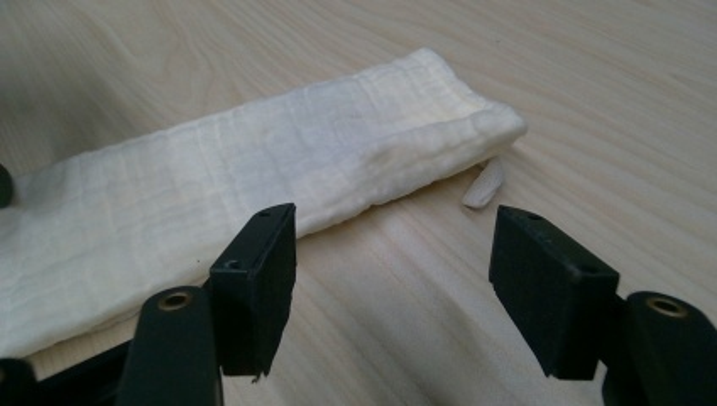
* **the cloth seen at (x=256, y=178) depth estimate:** 14.8 cm
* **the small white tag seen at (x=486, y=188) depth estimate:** 15.1 cm
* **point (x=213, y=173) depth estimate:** 15.1 cm
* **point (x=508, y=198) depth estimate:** 14.9 cm
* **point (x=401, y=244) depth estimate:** 14.0 cm
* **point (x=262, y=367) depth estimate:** 7.0 cm
